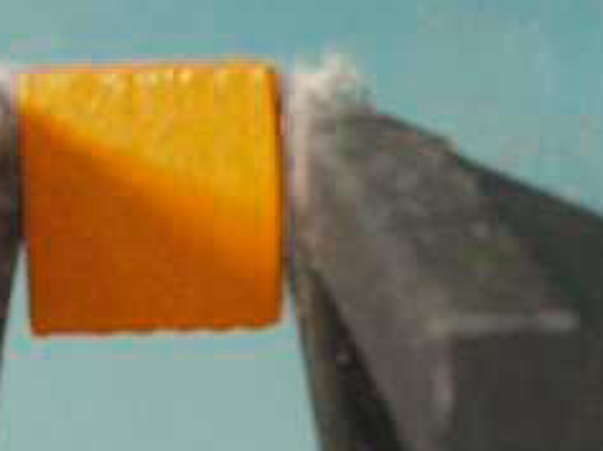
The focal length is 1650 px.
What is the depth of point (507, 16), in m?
0.292
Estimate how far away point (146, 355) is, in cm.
29.3
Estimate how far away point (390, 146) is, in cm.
12.9
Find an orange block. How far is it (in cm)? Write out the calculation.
Location: (151, 197)
Edge pixels: (147, 63), (158, 333)
Span in the image = sqrt((158 - 147)**2 + (333 - 63)**2) = 270 px
Real span ~ 2.3 cm
Depth = focal length * real span / span in the image = 1650 * 2.3 / 270 = 14.1 cm
